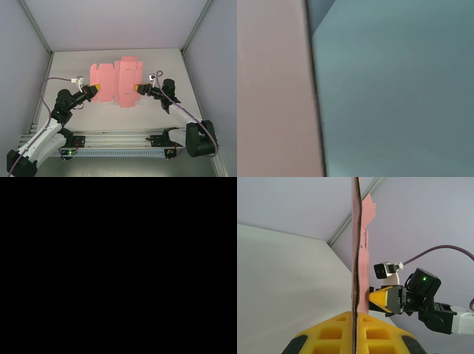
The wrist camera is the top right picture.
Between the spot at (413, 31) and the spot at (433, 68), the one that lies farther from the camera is the spot at (413, 31).
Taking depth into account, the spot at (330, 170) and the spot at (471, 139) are 20.0 cm apart.
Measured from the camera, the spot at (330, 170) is 41.1 cm away.
